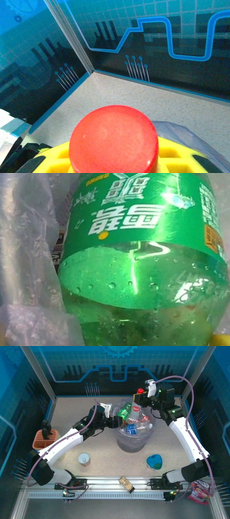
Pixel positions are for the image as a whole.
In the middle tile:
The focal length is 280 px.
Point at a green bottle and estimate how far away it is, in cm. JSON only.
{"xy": [144, 290], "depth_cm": 9.2}
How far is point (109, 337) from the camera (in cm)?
9.3
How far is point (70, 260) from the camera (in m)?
0.102
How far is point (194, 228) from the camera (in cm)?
9.9
